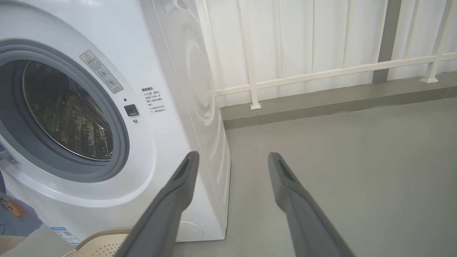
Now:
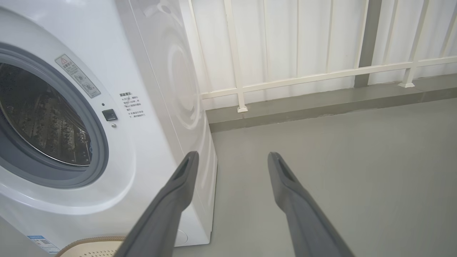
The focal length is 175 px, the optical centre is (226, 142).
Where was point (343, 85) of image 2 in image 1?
[361, 81]
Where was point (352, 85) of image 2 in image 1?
[370, 81]
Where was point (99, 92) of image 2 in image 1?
[121, 88]
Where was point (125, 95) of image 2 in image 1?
[147, 90]
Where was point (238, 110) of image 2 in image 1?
[251, 107]
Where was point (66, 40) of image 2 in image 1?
[91, 36]
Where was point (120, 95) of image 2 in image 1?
[142, 90]
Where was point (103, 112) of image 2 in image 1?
[125, 107]
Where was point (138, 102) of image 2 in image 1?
[160, 97]
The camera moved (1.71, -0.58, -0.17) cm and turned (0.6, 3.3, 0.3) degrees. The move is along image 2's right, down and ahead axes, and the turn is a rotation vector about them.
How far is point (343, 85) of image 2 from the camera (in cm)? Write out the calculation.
Match in image 1: (361, 81)
Lens distortion: small
With the camera's turn undone = (361, 81) rotated by (-0.6, -3.3, -0.3) degrees = (345, 85)
Shift in x = 345 - 343 = 2 px, too small to triangulate
Estimated depth: about 131.3 cm
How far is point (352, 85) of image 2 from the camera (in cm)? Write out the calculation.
Match in image 1: (370, 81)
Lens distortion: small
With the camera's turn undone = (370, 81) rotated by (-0.6, -3.3, -0.3) degrees = (353, 85)
Shift in x = 353 - 352 = 1 px, too small to triangulate
Estimated depth: about 131.0 cm
